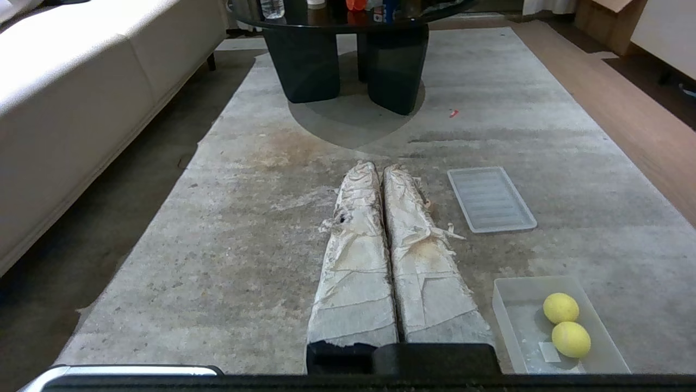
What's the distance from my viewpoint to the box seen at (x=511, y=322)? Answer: 0.77 m.
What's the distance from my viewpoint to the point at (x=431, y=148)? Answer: 1.26 m.
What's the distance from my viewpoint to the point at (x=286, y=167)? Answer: 1.23 m.
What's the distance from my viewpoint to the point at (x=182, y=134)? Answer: 1.44 m.
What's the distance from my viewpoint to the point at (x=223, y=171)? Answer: 1.24 m.
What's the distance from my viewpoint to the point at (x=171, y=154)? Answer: 1.34 m.
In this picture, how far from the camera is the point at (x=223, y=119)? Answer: 1.52 m.
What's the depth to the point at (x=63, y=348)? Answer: 0.78 m.
